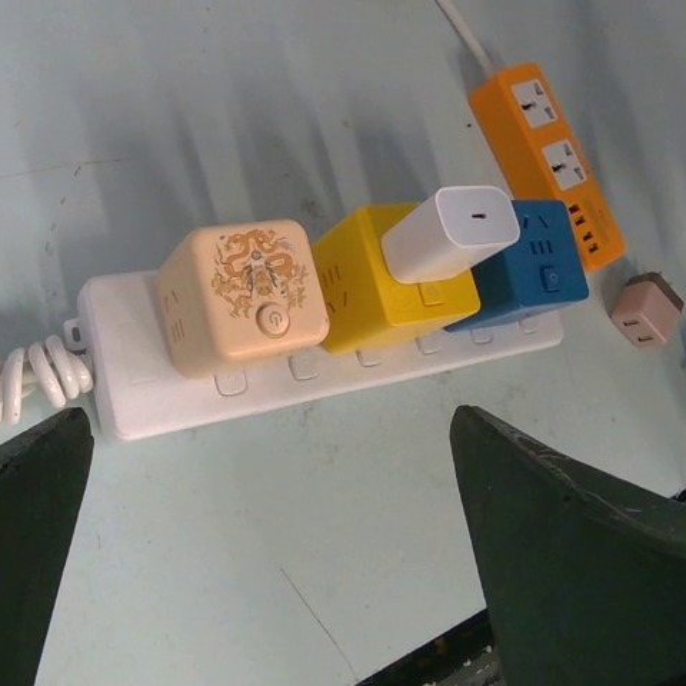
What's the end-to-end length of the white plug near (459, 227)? about 58mm
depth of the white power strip about 284mm
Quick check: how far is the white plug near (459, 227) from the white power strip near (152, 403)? about 155mm
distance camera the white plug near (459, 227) about 249mm
